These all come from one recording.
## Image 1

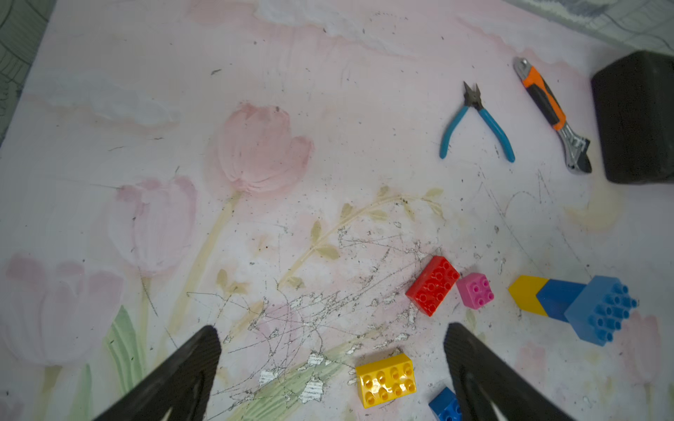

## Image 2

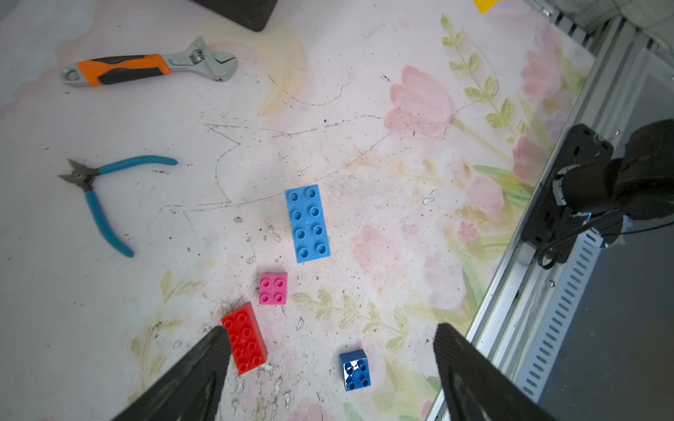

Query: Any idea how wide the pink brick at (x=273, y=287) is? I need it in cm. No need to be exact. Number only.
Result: 3
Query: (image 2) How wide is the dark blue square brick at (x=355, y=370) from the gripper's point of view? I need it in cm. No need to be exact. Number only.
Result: 3
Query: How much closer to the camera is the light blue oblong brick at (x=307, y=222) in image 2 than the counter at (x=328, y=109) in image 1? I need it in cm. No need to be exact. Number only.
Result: 9
